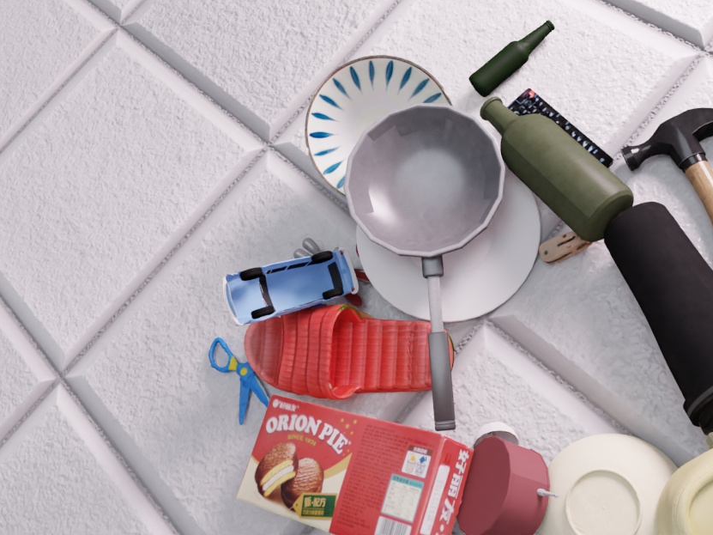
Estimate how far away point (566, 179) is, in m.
0.82
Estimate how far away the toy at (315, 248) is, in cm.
93.0
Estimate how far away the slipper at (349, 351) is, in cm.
86.4
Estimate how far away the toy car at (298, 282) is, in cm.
86.1
